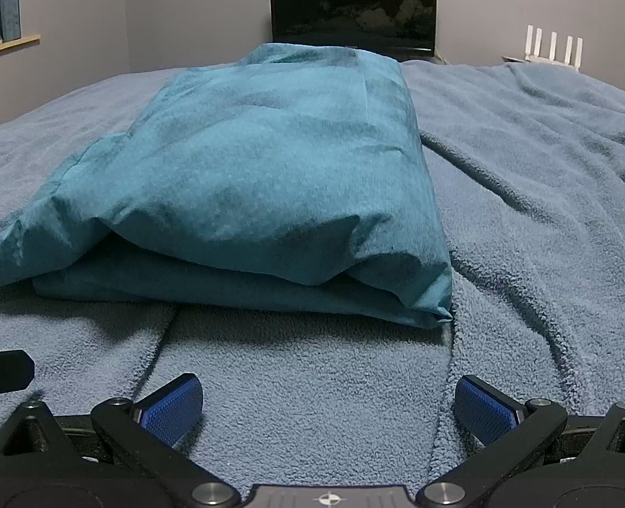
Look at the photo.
Input: farther from camera: the surface at [471, 94] or the white router at [552, 46]? Format: JSON
Output: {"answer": "white router at [552, 46]"}
Input: Guess how far the dark monitor at [353, 7] is from the lens. (in cm) Format: JSON
Output: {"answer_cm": 154.4}
Input: The surface at [461, 197] and the surface at [571, 29]: which one is nearer to the camera? Format: JSON
Output: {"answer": "surface at [461, 197]"}
Input: What is the distance between the camera and the surface at [528, 42] in cm? Format: JSON
Output: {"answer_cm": 143.2}
Input: Please report the distance between the lens and the surface at [621, 330]. (in cm) Format: JSON
Output: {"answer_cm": 17.2}
